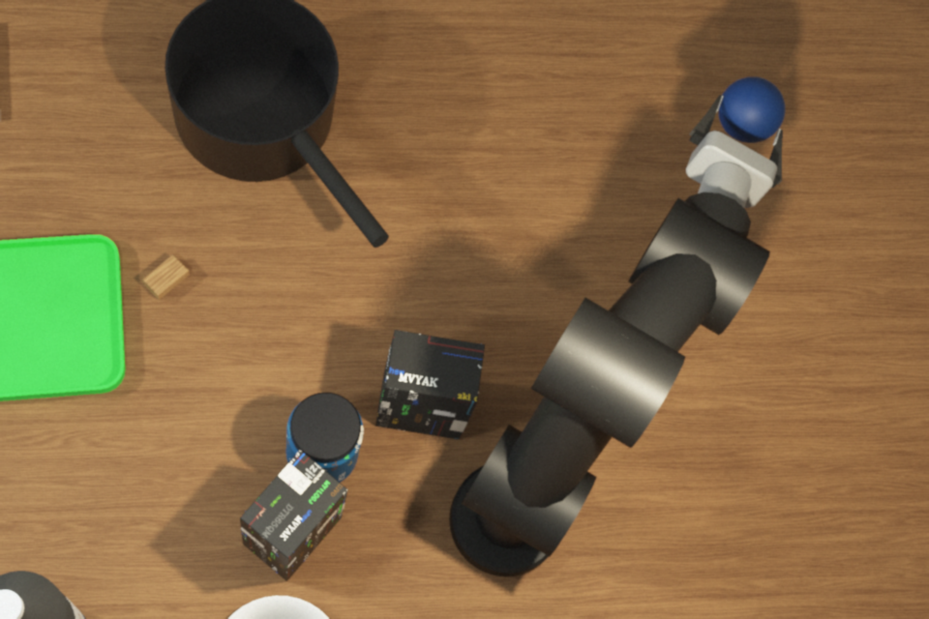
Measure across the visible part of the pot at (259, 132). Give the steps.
Real span ≈ 18.1 cm
Edges: (190, 152), (333, 112)
Apparent span = sqrt((333 - 190)^2 + (152 - 112)^2) = 148 px
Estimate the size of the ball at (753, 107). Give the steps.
Real span ≈ 7.1 cm
Edges: (727, 133), (775, 86)
Apparent span = sqrt((775 - 727)^2 + (133 - 86)^2) = 67 px
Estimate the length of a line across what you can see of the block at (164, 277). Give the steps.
Real span ≈ 4.8 cm
Edges: (150, 290), (182, 263)
Apparent span = sqrt((182 - 150)^2 + (290 - 263)^2) = 42 px
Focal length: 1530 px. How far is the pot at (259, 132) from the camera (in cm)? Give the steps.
Distance from the camera = focal length * real span / apparent span = 1530 * 18.1 / 148 = 187.1 cm
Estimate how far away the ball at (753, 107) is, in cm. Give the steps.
Distance from the camera = focal length * real span / apparent span = 1530 * 7.1 / 67 = 162.1 cm
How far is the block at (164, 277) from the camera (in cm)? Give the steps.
Distance from the camera = focal length * real span / apparent span = 1530 * 4.8 / 42 = 174.9 cm
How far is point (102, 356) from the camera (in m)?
1.753
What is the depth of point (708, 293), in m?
1.468
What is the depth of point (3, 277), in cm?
176.9
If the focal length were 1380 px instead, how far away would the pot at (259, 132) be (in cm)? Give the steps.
Distance from the camera = focal length * real span / apparent span = 1380 * 18.1 / 148 = 168.8 cm
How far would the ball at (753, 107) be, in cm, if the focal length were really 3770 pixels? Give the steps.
Distance from the camera = focal length * real span / apparent span = 3770 * 7.1 / 67 = 399.5 cm
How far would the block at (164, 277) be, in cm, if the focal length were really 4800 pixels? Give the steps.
Distance from the camera = focal length * real span / apparent span = 4800 * 4.8 / 42 = 548.6 cm
